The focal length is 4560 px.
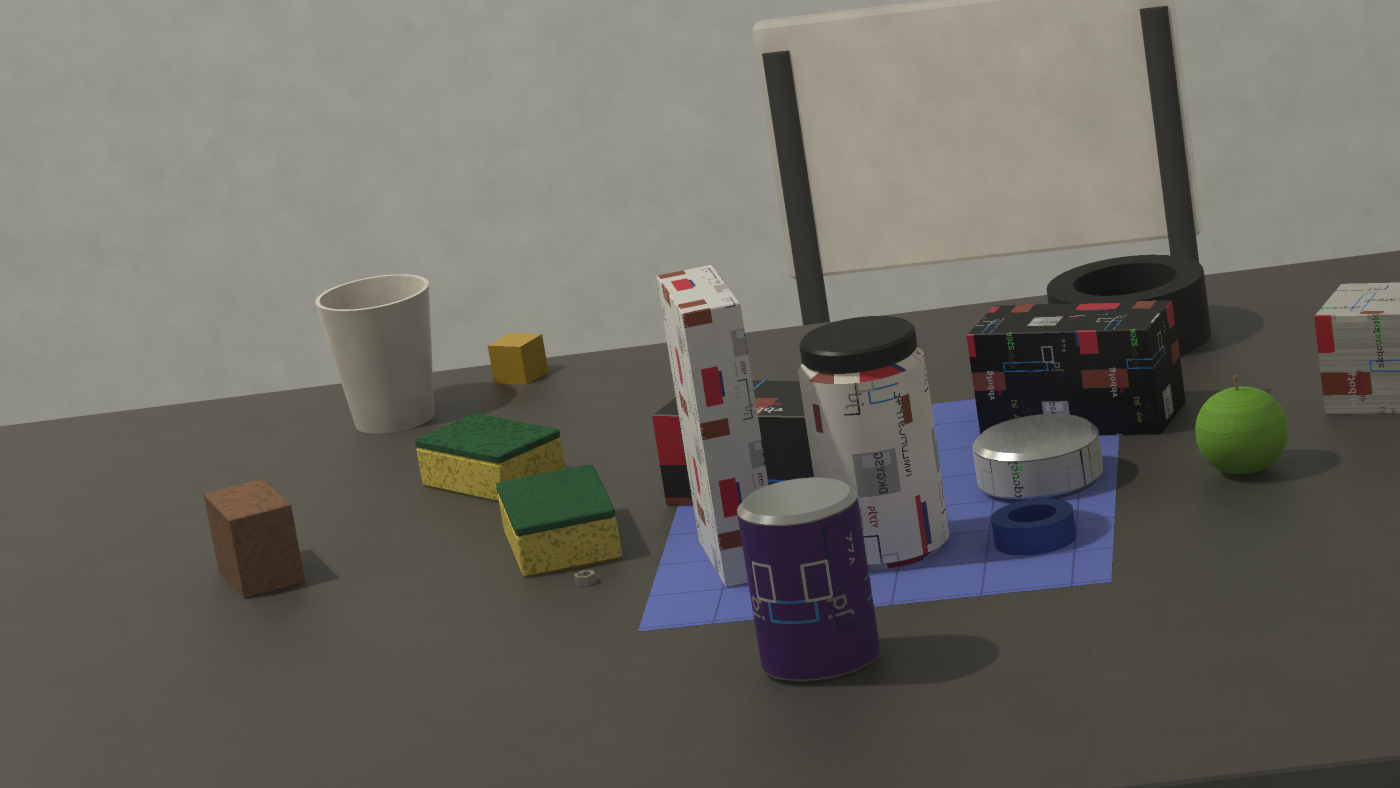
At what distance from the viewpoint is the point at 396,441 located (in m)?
3.371

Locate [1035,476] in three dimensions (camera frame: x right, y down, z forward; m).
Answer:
(0.222, 0.055, 3.023)

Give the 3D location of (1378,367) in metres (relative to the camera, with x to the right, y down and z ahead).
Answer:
(0.458, -0.018, 3.085)

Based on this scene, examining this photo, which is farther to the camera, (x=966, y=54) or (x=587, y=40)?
(x=587, y=40)

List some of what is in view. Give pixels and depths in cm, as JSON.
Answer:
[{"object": "can", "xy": [1038, 457], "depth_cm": 302.0}, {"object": "cup", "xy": [382, 349], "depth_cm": 336.5}]

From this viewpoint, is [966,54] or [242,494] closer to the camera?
[242,494]

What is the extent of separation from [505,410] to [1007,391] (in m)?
0.435

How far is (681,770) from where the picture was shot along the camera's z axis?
2.683 metres

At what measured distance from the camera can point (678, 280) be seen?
9.787 feet

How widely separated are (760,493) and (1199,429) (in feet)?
1.200

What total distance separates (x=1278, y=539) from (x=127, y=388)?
3.303 m

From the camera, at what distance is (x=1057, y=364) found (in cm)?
313.5

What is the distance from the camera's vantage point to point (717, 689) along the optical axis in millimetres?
2798

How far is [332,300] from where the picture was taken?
11.204ft

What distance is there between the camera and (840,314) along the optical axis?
5.851 metres

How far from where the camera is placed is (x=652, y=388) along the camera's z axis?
340.0cm

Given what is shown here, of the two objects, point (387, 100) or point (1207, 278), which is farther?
point (387, 100)

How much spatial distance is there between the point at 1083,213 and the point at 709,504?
66.56 inches
